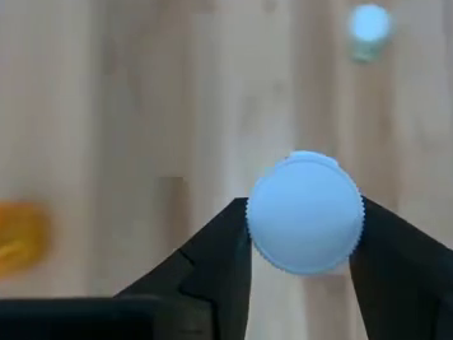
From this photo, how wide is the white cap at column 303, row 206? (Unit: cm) 2.6 cm
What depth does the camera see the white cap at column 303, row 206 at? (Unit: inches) 3.7 in
